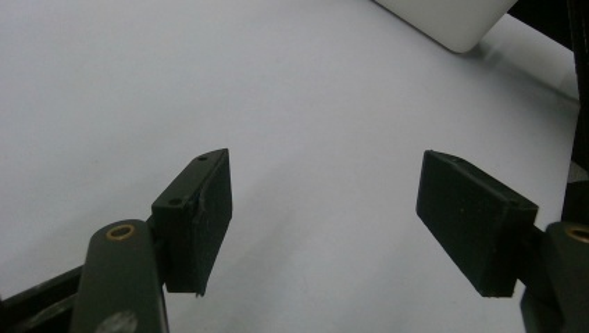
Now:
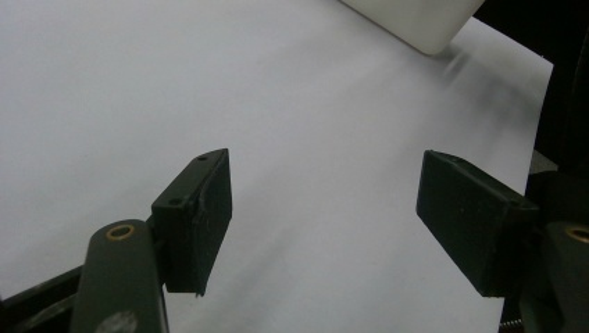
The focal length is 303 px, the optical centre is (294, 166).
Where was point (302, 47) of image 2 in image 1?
[326, 44]
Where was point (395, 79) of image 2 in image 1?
[422, 79]
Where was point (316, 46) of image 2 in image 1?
[340, 43]
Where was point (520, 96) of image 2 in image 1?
[556, 98]
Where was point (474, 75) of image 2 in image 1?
[506, 75]
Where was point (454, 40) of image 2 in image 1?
[486, 38]
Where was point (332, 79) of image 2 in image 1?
[357, 78]
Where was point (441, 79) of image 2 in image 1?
[470, 79]
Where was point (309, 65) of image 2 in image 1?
[333, 63]
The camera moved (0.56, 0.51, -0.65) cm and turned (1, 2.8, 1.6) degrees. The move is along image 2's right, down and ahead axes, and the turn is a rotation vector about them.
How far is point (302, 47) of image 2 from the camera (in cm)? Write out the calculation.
Same point in image 1: (326, 44)
Lens distortion: small
With the camera's turn undone = (326, 44) rotated by (-1, -2.8, -1.6) degrees = (308, 50)
Parallax in x = 308 - 302 = 6 px, too small to triangulate
Depth ~ 29.7 cm
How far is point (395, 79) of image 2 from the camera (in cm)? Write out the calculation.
Same point in image 1: (422, 79)
Lens distortion: small
With the camera's turn undone = (422, 79) rotated by (-1, -2.8, -1.6) degrees = (402, 83)
Parallax in x = 402 - 395 = 7 px, too small to triangulate
Depth ~ 31.1 cm
